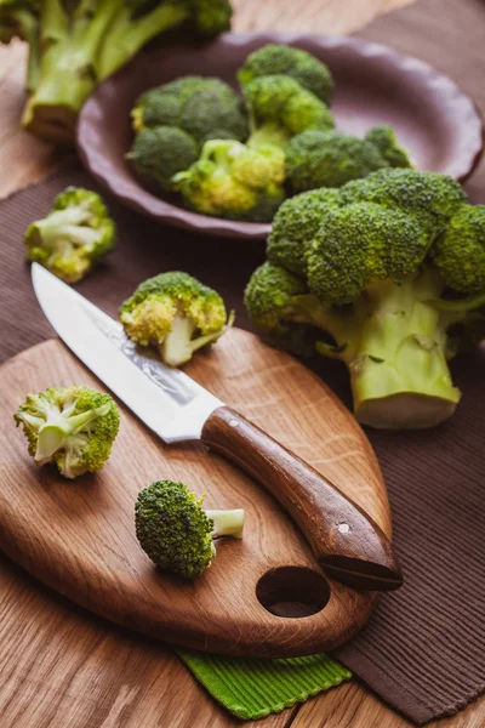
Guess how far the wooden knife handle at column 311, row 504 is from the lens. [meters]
around 0.722 m
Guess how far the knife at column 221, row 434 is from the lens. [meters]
around 0.757 m
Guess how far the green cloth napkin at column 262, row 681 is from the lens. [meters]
around 0.697 m
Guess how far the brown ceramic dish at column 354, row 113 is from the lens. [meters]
around 1.033 m
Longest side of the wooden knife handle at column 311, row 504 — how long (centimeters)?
around 11.6 cm
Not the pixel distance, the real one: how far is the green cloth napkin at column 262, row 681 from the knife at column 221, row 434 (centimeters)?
around 12.3 cm
